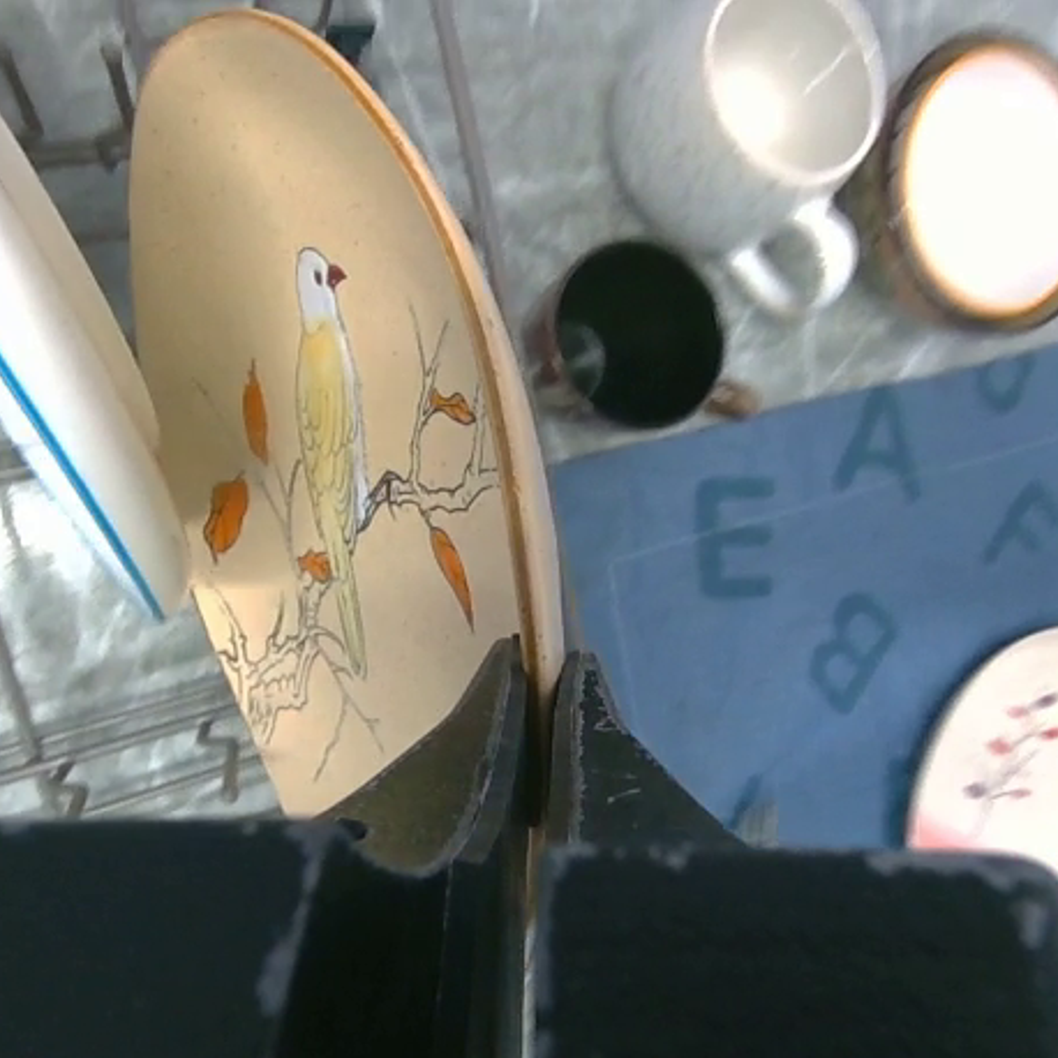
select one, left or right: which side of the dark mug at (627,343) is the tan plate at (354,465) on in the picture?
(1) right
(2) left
2
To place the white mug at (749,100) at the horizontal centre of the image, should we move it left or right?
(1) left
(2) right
1
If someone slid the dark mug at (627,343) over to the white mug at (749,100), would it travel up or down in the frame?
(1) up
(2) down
1
